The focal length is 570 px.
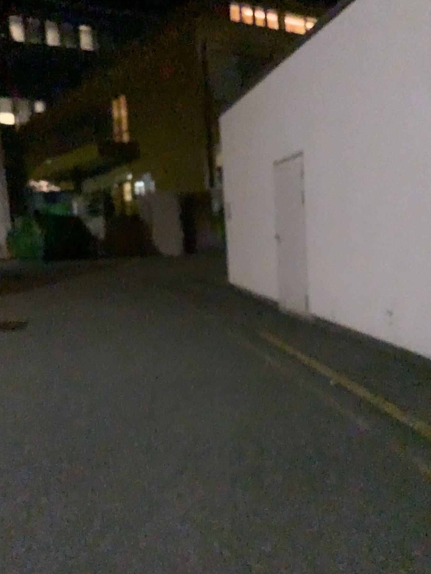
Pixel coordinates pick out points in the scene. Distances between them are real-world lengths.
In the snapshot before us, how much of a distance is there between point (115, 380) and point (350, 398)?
6.56ft

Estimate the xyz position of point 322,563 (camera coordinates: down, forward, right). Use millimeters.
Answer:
(1127, 2307, 434)

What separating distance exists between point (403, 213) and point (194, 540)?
3482 millimetres

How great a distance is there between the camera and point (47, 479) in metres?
3.09

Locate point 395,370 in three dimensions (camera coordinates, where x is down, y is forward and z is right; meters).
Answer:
(0.72, 4.94, 1.55)

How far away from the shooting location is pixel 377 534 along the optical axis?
251 centimetres

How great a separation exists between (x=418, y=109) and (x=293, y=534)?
3558 mm

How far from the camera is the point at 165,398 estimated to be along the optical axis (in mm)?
4415

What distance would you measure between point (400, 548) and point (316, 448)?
3.39ft

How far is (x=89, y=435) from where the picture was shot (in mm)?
3709

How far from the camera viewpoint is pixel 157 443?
3.54 m

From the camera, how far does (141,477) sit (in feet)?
10.1

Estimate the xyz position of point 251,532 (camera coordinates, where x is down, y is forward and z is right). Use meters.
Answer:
(1.10, 2.54, 0.16)

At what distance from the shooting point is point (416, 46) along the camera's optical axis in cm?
471

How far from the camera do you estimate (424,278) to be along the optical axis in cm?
482

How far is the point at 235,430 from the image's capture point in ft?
12.2

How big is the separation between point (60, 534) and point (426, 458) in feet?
6.65
